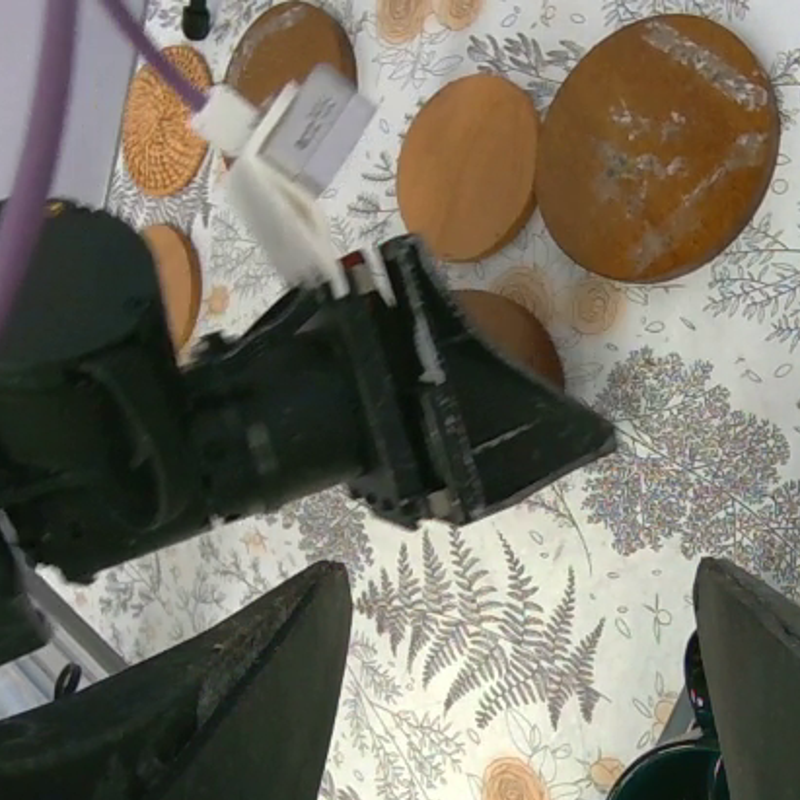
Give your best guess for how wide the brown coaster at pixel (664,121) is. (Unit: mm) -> about 108 millimeters
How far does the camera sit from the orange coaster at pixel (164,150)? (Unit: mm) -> about 556 millimeters
